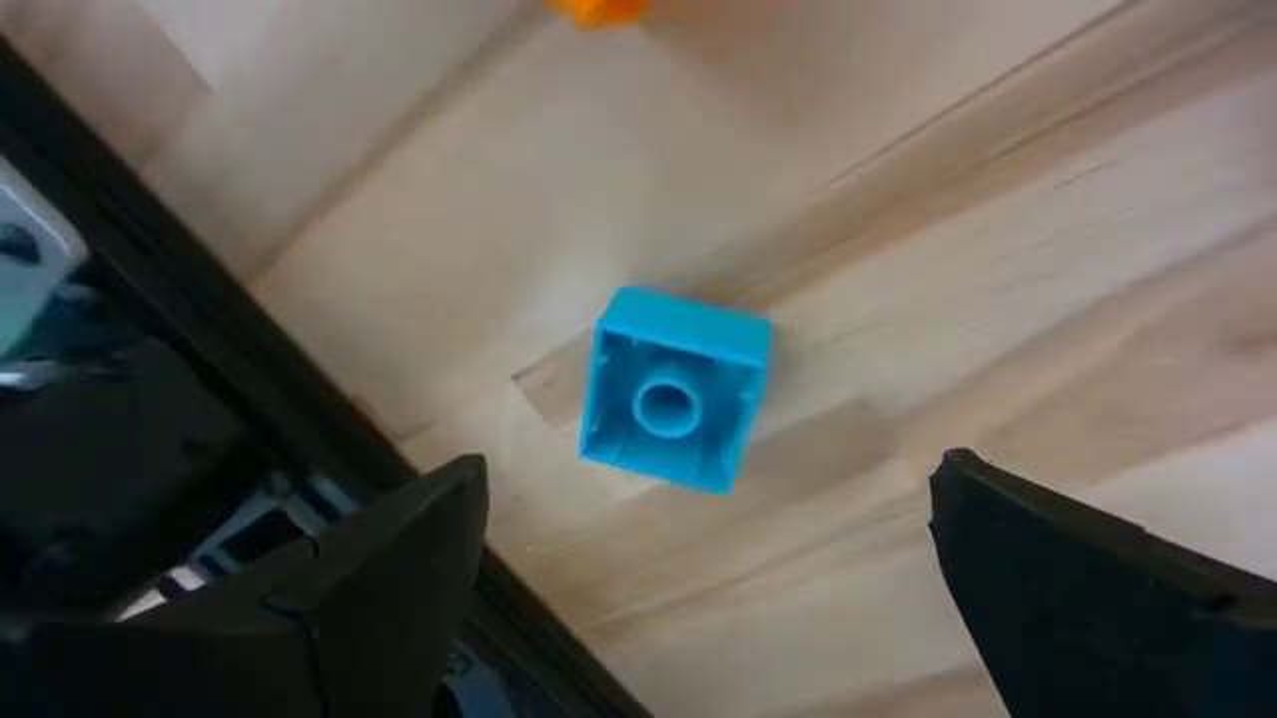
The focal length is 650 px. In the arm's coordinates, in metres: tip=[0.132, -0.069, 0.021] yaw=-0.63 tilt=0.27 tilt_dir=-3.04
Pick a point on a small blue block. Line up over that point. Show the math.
Small blue block: pixel (675, 387)
Spot straight below the gripper: (717, 411)
Offset right in the image ~ -0.009 m
Offset up in the image ~ 0.005 m
Image right, in the arm's axes = (cos(yaw), sin(yaw)) = (cos(-0.63), sin(-0.63)) = (0.808, -0.589)
Image up, in the arm's axes = (-sin(yaw), cos(yaw)) = (0.589, 0.808)
Move = offset right * image right + offset up * image up = -0.009 * (0.808, -0.589) + 0.005 * (0.589, 0.808) = (-0.004, 0.009) m
Target = tip + move = (0.132, -0.069) + (-0.004, 0.009) = (0.128, -0.060) m
Length of the move = sqrt((-0.004)**2 + 0.009**2) = 0.010 m
Lined up to begin with (within 0.02 m)? 0.010 < 0.02, so yes
